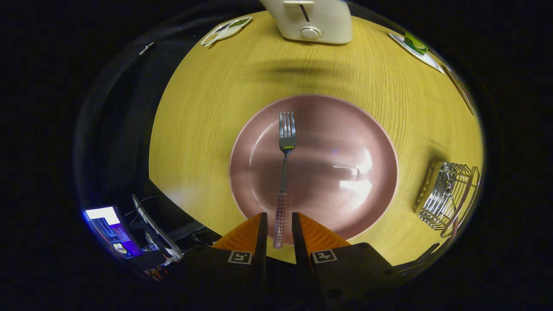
(1) Give me the range from the camera to the wooden bench @ 203,112. Use m. Digits only.
Solution: 0.234
(2) Give me the depth of the pink plate @ 371,138. Use m. Digits only.
Solution: 0.143
(3) Distance of pixel 309,185 from the lens, in m? Digits only.
Solution: 0.180
(4) Pixel 373,242 — depth, in m? Digits only.
Solution: 0.153
(5) How far is pixel 394,192 located from the wooden bench @ 203,112, in m? Digits only.
Solution: 0.342
(6) Estimate the camera's range to pixel 394,192. Use m. Digits only.
Solution: 0.121
(7) Which one is farther, camera-wise: pixel 241,79 or pixel 278,109?
Solution: pixel 241,79
